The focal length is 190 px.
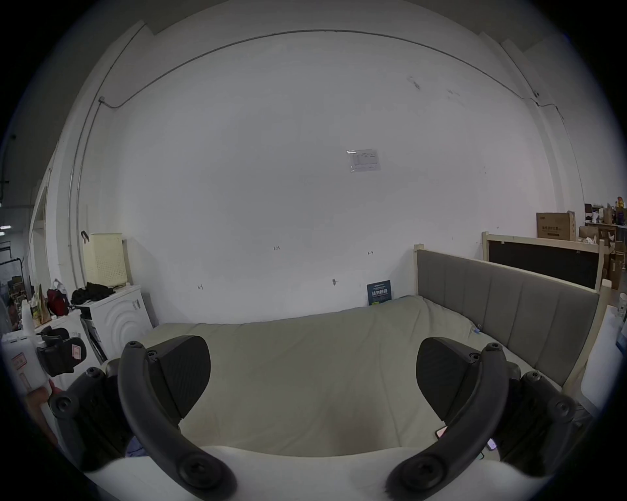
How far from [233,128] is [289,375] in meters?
1.553

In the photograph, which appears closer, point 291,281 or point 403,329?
point 403,329

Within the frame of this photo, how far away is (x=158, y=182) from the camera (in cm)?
111.4

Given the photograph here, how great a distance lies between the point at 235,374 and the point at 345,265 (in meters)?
0.908

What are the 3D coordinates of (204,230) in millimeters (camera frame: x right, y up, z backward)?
(-777, 144, -1167)

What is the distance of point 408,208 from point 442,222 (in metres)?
0.334

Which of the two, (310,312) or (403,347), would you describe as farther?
(310,312)

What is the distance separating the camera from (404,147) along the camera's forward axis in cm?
113.3

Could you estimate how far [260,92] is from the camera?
1061mm

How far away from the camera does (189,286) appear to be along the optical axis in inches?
47.40

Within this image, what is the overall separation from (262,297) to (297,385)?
0.746 m

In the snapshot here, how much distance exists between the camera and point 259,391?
522 millimetres

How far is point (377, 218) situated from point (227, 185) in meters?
1.052

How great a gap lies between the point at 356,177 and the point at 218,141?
1046mm

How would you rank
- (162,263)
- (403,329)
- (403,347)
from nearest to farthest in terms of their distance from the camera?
(403,347)
(403,329)
(162,263)

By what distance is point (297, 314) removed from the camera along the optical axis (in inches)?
48.60

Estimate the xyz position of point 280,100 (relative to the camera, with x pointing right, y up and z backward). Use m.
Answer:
(-0.246, 1.121, -1.077)

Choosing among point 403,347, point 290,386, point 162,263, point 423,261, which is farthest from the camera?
point 162,263

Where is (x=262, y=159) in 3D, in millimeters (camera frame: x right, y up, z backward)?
(-347, 615, -1130)

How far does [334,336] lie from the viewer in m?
0.862

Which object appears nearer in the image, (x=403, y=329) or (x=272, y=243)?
(x=403, y=329)

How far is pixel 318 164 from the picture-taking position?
114.3 centimetres

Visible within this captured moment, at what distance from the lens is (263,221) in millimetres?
1172
